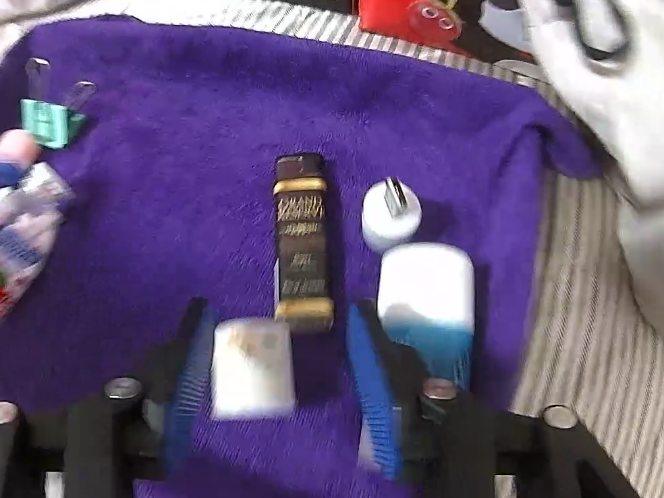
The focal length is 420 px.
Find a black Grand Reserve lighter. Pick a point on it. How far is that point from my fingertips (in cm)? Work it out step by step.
Where the fingertips would meet: pixel (284, 317), depth ≈ 12.9 cm
Black Grand Reserve lighter: pixel (304, 303), depth ≈ 15.7 cm
Forward = object depth - fingertip depth = 15.7 - 12.9 = 2.8 cm
Right of the fingertips ≈ 0.8 cm
Down from the fingertips ≈ 0.2 cm
Straight-line distance = sqrt(forward^2 + right^2 + down^2) = sqrt(2.8^2 + 0.8^2 + 0.2^2) = 2.9 cm
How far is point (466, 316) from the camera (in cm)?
12.6
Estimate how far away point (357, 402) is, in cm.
14.5
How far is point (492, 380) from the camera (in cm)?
11.7
